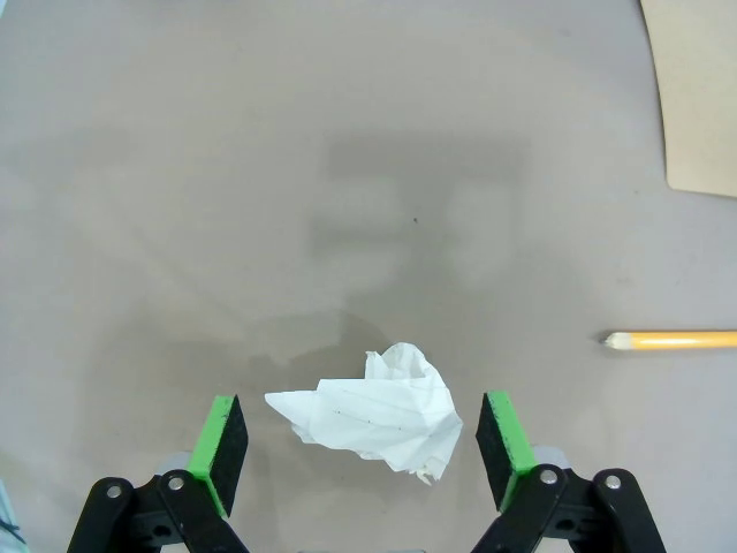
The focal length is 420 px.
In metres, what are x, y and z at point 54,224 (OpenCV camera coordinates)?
(-0.156, -0.031, 0.165)

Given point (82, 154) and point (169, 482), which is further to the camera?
point (82, 154)

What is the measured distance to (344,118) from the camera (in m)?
0.155

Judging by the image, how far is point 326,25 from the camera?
0.150 metres

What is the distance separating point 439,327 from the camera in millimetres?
163

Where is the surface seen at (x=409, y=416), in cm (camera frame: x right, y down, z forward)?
(1.2, 3.9, 12.2)

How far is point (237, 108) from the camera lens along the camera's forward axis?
6.13 inches

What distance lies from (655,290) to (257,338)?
0.575ft

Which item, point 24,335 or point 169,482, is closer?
point 169,482

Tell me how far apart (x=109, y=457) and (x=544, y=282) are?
229 millimetres

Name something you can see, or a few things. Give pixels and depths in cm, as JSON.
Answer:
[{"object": "crumpled white paper ball", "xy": [375, 415], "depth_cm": 12.3}, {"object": "yellow pencil", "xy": [674, 340], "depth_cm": 15.4}]

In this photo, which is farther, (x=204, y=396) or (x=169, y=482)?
(x=204, y=396)

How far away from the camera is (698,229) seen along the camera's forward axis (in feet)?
0.498

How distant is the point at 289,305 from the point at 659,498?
0.221m

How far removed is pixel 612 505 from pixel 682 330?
128mm

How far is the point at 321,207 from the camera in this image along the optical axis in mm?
159

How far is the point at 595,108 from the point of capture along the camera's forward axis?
0.488 ft

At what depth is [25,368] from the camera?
176 mm
